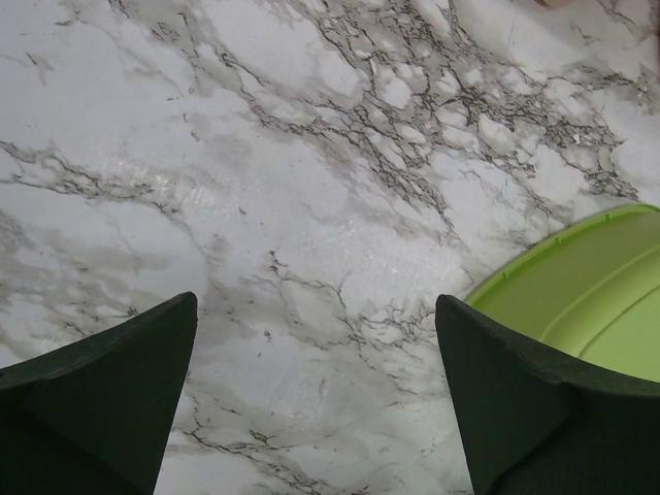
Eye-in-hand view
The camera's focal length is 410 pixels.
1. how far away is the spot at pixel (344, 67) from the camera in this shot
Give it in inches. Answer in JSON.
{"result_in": 11.0}
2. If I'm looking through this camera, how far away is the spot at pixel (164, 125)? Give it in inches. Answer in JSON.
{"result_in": 9.7}
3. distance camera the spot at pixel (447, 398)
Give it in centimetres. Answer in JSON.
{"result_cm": 31.2}
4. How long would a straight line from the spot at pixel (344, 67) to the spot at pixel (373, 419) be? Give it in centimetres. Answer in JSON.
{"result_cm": 25.1}
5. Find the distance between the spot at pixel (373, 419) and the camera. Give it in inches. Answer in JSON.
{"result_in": 11.6}
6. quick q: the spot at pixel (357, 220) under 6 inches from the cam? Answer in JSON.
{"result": false}
